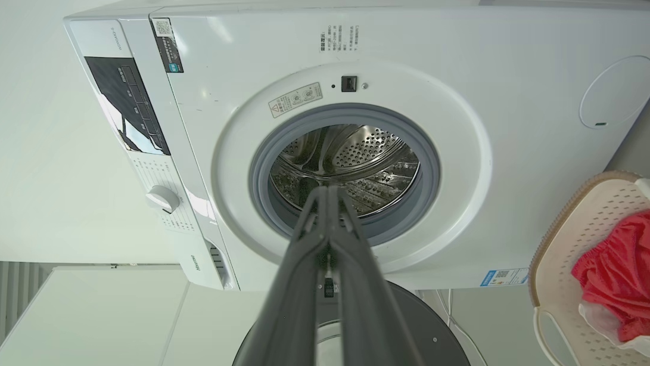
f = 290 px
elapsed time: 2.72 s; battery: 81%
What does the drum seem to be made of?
The drum seems to be made of shiny metal.

Depth reading at the door near 422,338? Give it in centimetres. Format: JSON
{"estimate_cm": 57.3}

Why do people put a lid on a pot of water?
A lid traps heat so the water boils faster.

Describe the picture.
A gripper points at the empty drum of an open white front-loading washing machine, with a light-coloured basket holding red fabric on the right.

How far back from the spot at 609,290 is the spot at 575,168 along the optical axis? Give it in centimetres. Format: JSON
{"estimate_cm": 8.2}

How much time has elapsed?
2.72 s

